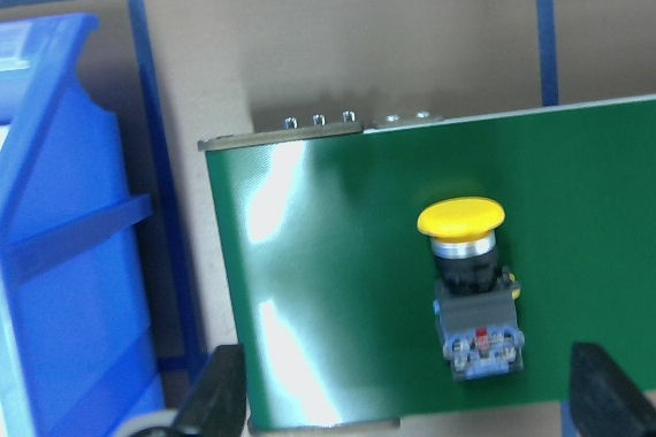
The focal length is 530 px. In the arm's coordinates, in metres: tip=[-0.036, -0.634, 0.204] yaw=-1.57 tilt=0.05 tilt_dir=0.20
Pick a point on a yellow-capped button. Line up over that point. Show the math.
Yellow-capped button: pixel (462, 219)
Going straight down, the gripper lands at: (400, 263)
Gap right in the picture: about 0.029 m
Gap up in the picture: about 0.024 m
Picture right, in the arm's axes = (cos(yaw), sin(yaw)) = (cos(-1.57), sin(-1.57)) = (0.001, -1.000)
Picture up, in the arm's axes = (-sin(yaw), cos(yaw)) = (1.000, 0.001)
Move = gap right * picture right + gap up * picture up = 0.029 * (0.001, -1.000) + 0.024 * (1.000, 0.001) = (0.024, -0.029) m
Goal = tip + move = (-0.036, -0.634) + (0.024, -0.029) = (-0.012, -0.663) m
Length of the move = sqrt(0.024^2 + (-0.029)^2) = 0.038 m
Already lined up (within 0.02 m)? 0.038 >= 0.02, so no
